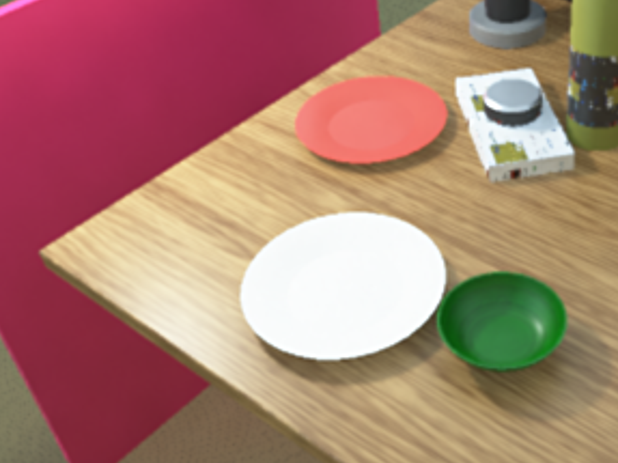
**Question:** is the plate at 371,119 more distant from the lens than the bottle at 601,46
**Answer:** Yep

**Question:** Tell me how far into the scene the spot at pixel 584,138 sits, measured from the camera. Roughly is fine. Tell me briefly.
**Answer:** Depth: 4 feet.

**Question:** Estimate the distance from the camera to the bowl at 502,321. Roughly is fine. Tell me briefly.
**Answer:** Maybe 3 feet.

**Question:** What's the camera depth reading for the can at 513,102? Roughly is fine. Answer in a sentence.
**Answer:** The camera is 4 feet from the can at 513,102.

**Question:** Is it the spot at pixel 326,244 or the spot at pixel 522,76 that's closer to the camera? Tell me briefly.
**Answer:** The spot at pixel 326,244, I think.

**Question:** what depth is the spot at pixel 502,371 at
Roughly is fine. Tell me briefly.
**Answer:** Maybe 3 feet.

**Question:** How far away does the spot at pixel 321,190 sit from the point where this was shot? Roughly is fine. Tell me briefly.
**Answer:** Roughly 4 feet.

